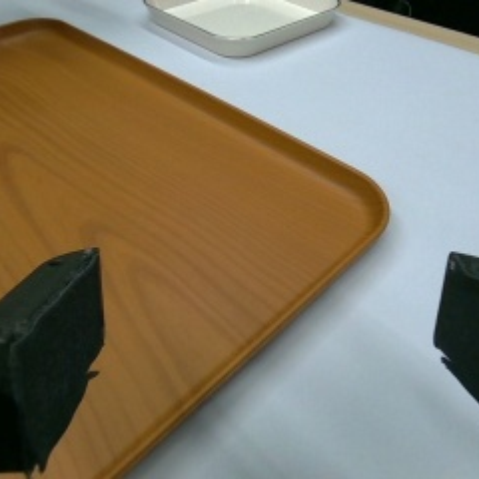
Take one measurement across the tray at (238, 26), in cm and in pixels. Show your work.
Actual size ~ 14.2 cm
Edges: (166, 27), (320, 27)
Size in pixels = 320 - 166 = 154 px
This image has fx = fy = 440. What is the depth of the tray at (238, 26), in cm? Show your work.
Depth = focal length * actual size / size in pixels = 440 * 14.2 / 154 = 40.6 cm
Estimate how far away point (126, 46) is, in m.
0.388
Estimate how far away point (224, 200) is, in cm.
23.7
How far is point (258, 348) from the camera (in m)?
0.168
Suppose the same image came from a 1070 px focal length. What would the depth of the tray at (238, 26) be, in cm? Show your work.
Depth = focal length * actual size / size in pixels = 1070 * 14.2 / 154 = 98.7 cm
